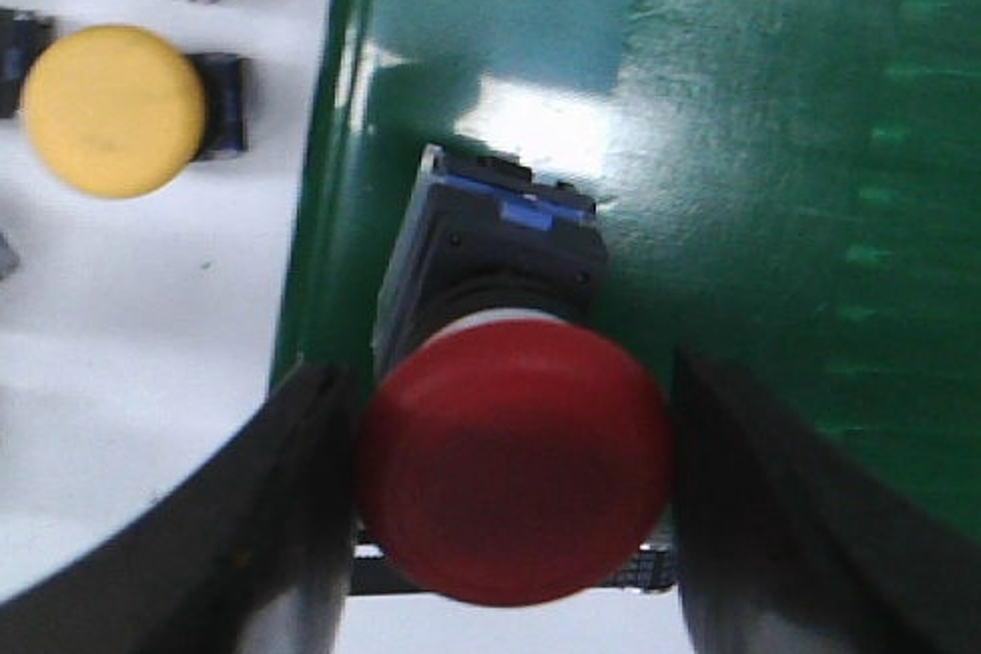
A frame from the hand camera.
The yellow button near (115, 101): how wide?
~3.7 centimetres
What is the depth value of the red button near (516, 466)?
~11.3 centimetres
